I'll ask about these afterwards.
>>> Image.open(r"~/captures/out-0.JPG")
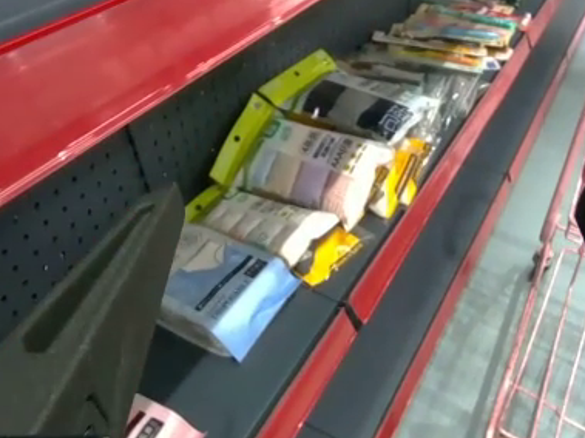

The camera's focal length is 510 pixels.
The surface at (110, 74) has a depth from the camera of 20.0 cm.
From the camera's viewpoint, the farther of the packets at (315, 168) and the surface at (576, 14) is the surface at (576, 14).
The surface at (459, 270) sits 112.5 cm from the camera.
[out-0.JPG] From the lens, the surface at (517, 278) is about 122.7 cm away.
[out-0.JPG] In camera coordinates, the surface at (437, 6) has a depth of 117.9 cm.
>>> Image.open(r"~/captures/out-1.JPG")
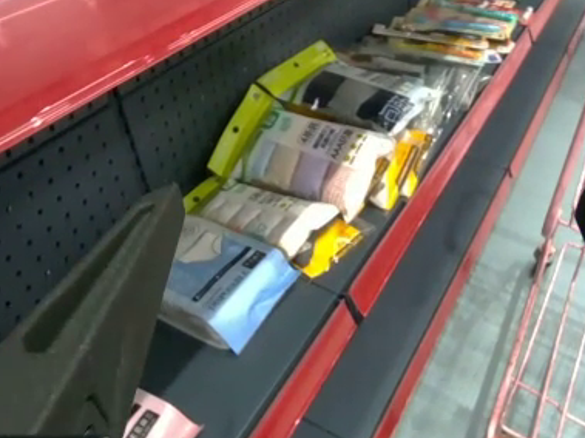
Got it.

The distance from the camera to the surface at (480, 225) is 119.9 cm.
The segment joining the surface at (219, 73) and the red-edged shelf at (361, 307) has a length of 40.4 cm.
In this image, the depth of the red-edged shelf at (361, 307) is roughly 61.4 cm.
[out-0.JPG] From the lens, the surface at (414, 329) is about 101.8 cm away.
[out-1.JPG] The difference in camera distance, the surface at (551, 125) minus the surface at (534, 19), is 47.8 cm.
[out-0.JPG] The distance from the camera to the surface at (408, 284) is 109.3 cm.
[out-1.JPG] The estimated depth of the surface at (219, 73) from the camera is 76.6 cm.
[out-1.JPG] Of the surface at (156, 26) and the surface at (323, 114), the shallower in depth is the surface at (156, 26).
